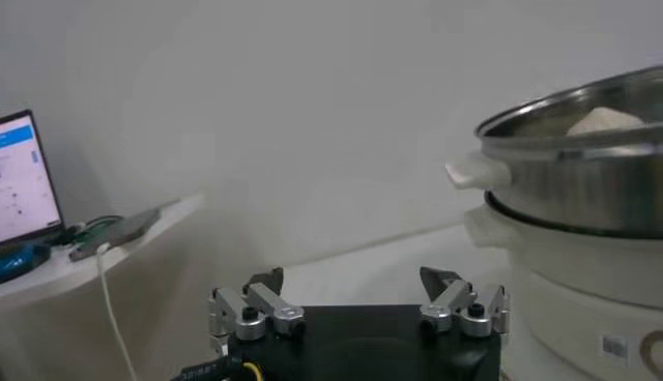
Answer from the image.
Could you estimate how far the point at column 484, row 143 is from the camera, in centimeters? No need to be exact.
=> 32
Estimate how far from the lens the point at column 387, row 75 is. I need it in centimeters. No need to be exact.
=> 62
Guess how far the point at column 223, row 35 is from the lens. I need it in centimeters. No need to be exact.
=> 63
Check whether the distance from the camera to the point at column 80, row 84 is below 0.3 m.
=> no
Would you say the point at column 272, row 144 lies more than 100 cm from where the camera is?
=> no
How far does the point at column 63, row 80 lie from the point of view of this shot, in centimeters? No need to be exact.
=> 68
